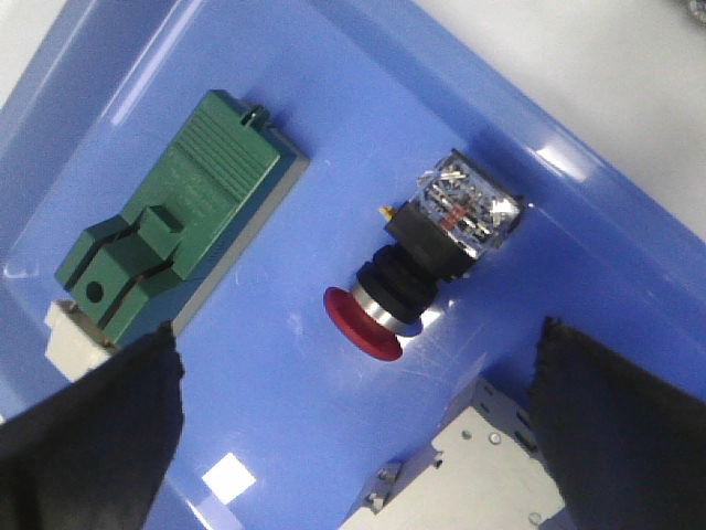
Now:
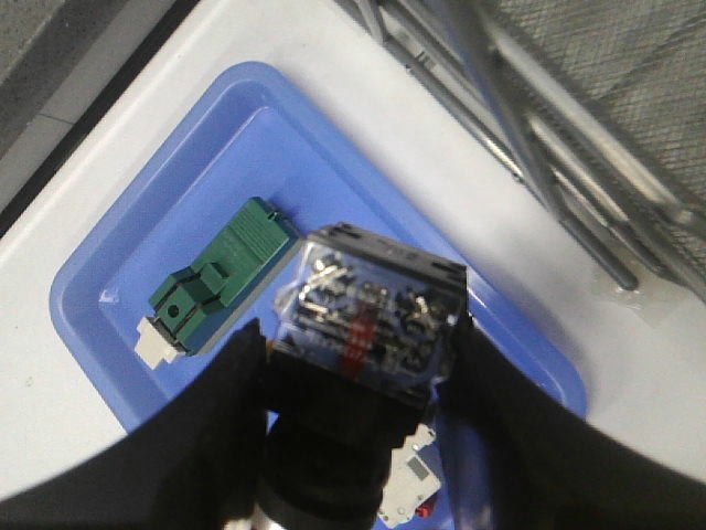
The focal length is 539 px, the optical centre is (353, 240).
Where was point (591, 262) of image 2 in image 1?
out of view
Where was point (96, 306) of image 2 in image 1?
[2, 286]
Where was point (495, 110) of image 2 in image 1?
out of view
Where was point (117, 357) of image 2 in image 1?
[35, 358]
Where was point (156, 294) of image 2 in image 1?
[64, 264]
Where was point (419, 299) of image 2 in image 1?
moved
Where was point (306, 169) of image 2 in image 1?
[301, 40]
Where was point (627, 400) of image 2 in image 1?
out of view
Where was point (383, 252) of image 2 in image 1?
moved
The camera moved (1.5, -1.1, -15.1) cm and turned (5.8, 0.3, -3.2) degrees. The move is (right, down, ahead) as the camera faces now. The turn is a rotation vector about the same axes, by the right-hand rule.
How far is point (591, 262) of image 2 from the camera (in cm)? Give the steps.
Same point in image 1: out of view, so can't triangulate
Depth ≈ 33.0 cm
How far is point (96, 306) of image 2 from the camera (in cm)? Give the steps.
Same point in image 1: (2, 286)
Lens distortion: small
Without the rotation = (2, 286) rotated by (-5.8, -0.3, 3.2) degrees = (-10, 322)
Parallax in x = -10 − 96 = -106 px
Pixels from centre = -10 − 353 = -363 px
Depth = (focal length × move right − pixels from centre × move ahead) / parallax = (539 × 1.5 − (-363) × (-15.1)) / (-106) = (808.5 − 5481.3) / (-106) = -4672.8 / (-106) = 44.1 cm
